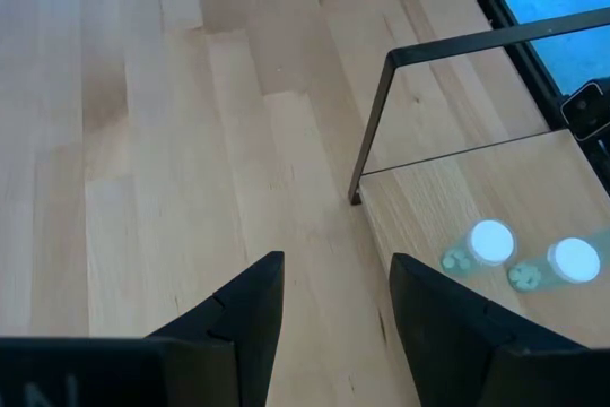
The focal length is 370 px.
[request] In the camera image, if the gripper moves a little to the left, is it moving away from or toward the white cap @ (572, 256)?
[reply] Away from
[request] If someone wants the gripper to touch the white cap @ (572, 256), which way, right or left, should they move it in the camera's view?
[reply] Right
